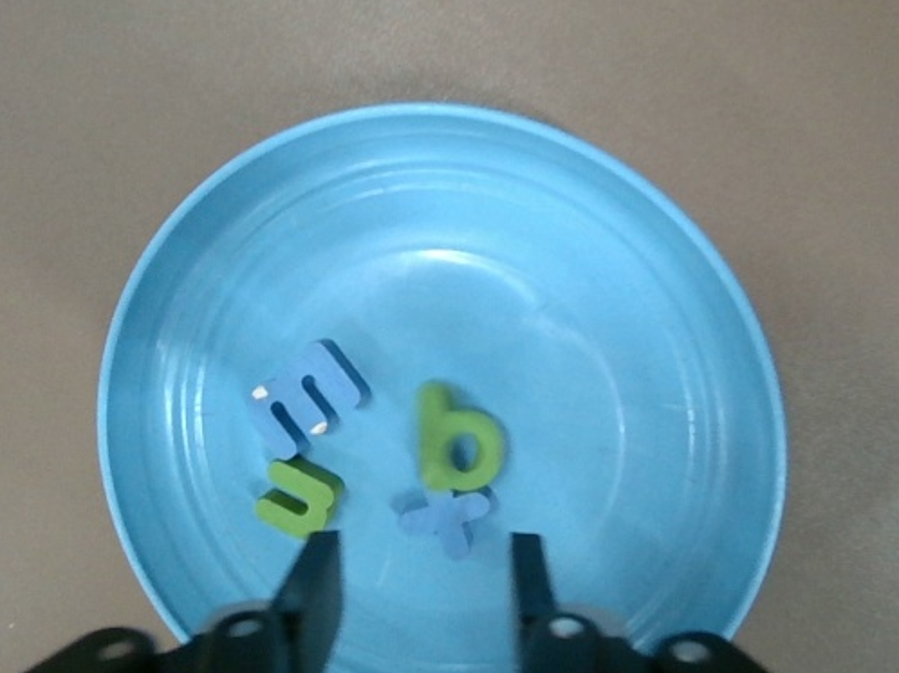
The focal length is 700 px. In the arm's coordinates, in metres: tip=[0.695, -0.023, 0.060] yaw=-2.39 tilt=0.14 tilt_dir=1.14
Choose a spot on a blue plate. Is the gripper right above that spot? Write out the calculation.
Blue plate: at (470, 248)
Going straight down, the gripper lands at: (454, 509)
Offset right in the picture ≈ 0.005 m
Offset up in the picture ≈ 0.080 m
Picture right, in the arm's axes = (cos(yaw), sin(yaw)) = (cos(-2.39), sin(-2.39)) = (-0.731, -0.683)
Picture up, in the arm's axes = (-sin(yaw), cos(yaw)) = (0.683, -0.731)
Move = offset right × picture right + offset up × picture up = 0.005 × (-0.731, -0.683) + 0.080 × (0.683, -0.731) = (0.051, -0.062) m
Goal = tip + move = (0.695, -0.023) + (0.051, -0.062) = (0.746, -0.085) m
Distance to move = √(0.051² + (-0.062)²) = 0.080 m
Lined up (within 0.02 m)? 0.080 ≥ 0.02, so no
